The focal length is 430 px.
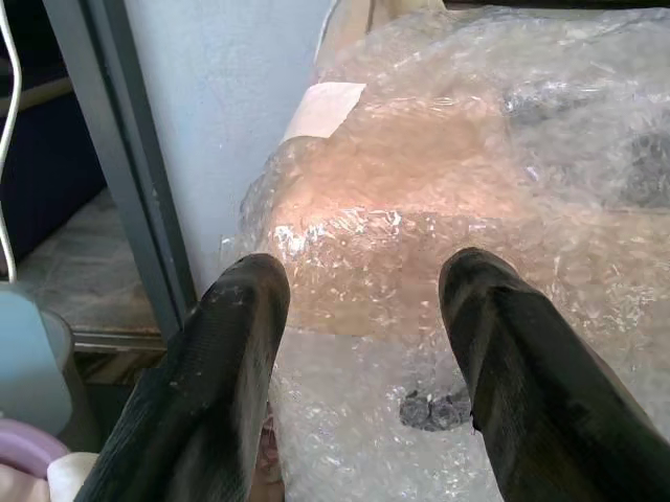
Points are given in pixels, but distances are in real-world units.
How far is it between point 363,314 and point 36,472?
0.305 meters

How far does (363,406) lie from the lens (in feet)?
0.536

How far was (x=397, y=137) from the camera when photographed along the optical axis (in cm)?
15.4

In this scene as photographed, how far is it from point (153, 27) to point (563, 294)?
0.664 metres

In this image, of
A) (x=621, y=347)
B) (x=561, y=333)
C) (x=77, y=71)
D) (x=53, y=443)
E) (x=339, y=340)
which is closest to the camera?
(x=561, y=333)

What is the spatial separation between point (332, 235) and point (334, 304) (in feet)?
0.079

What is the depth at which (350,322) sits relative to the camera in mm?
144

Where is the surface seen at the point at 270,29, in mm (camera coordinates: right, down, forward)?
(-94, -306, 590)

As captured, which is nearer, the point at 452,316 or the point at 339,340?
the point at 452,316

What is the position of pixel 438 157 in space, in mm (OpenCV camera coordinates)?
(33, -31, 143)

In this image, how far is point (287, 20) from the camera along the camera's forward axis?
58.0 centimetres

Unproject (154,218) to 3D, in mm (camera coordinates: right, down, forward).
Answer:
(-316, -55, 731)

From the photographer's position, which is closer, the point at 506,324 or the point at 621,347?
the point at 506,324

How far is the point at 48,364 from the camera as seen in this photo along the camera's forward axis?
0.401 m

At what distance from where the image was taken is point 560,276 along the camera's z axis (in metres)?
0.129

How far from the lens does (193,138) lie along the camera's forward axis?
699 mm

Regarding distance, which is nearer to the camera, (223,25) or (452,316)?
(452,316)

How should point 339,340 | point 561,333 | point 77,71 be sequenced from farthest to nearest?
1. point 77,71
2. point 339,340
3. point 561,333

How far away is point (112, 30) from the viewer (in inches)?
22.54

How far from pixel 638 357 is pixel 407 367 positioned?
6.9cm

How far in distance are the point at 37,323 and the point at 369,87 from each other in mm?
384

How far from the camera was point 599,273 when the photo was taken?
11.8 cm

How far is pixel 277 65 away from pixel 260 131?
107 millimetres
